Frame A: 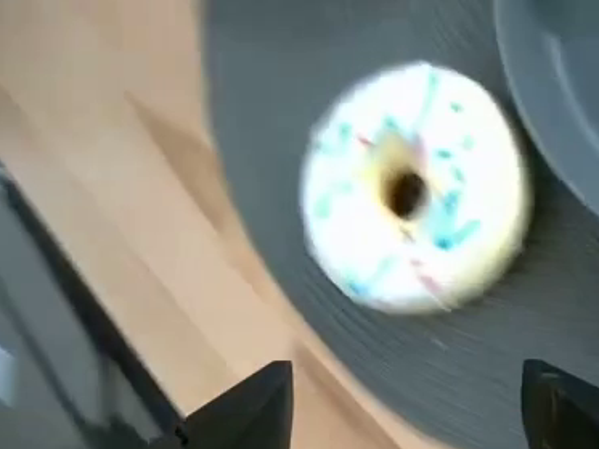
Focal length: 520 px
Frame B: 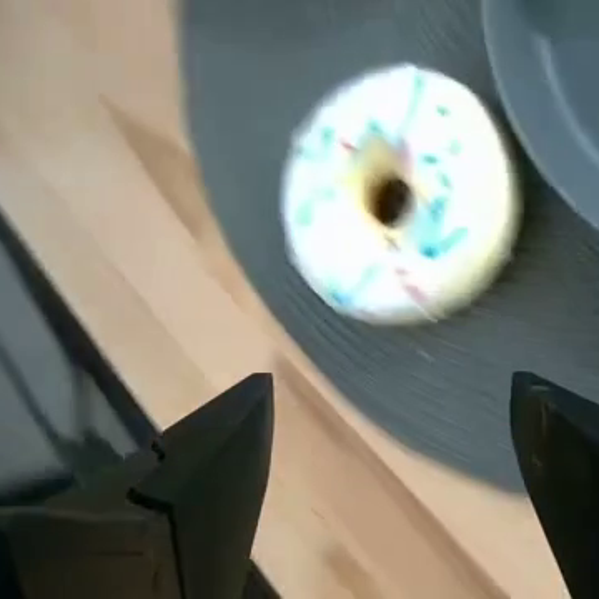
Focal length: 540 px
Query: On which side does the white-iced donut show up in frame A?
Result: Right
